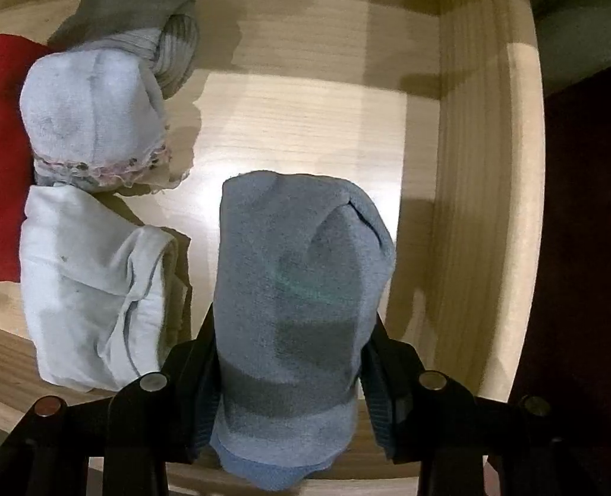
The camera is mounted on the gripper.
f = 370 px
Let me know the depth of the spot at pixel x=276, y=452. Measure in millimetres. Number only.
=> 91
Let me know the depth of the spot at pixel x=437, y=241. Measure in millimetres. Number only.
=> 174
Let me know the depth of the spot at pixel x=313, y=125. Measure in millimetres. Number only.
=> 174
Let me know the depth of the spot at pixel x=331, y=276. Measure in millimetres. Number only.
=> 88
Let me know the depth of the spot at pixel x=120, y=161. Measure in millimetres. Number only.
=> 130
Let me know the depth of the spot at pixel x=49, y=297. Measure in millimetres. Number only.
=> 130
